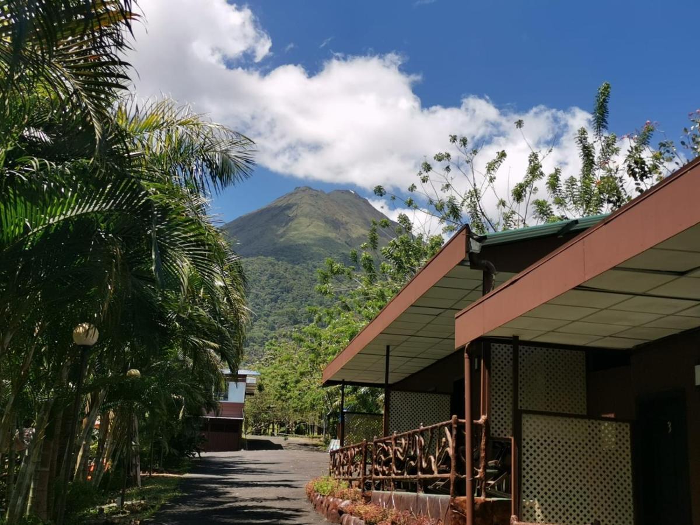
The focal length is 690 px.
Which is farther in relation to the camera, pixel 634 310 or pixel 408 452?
pixel 408 452

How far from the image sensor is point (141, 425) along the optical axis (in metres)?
23.4

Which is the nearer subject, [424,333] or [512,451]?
[512,451]

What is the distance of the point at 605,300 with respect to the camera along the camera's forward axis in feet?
19.3

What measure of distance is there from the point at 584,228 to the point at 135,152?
19.0 feet

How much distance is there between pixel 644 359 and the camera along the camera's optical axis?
766 centimetres

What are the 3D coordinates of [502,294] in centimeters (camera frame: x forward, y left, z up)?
(672, -149, -32)

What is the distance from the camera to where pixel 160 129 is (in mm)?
10273

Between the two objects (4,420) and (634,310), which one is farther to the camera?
(4,420)

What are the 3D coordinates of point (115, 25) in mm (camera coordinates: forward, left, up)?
(6289, 2139, 2160)

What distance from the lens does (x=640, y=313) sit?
632 centimetres

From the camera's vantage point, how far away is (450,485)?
803 centimetres

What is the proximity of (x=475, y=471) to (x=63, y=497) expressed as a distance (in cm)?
626

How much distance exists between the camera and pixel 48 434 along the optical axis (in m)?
11.1

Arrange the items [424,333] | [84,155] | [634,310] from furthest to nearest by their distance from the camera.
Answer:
[424,333]
[84,155]
[634,310]

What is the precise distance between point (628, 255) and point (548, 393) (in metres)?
3.97

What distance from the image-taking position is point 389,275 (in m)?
26.4

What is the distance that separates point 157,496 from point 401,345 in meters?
9.53

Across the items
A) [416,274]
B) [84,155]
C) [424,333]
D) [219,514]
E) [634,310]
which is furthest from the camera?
[219,514]

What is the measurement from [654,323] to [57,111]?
6270 millimetres

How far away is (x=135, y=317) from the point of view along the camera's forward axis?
10047mm

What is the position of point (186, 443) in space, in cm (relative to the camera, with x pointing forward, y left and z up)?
(3447, 814, -904)

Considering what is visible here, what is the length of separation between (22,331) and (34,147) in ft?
8.59
